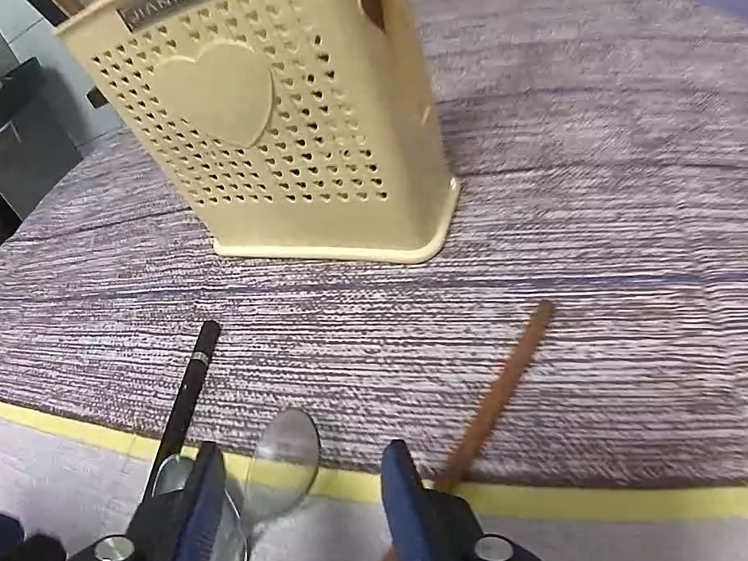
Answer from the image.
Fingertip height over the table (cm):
4.4
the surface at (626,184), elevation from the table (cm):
0.0
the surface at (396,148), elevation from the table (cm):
5.7
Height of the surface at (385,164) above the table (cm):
5.2
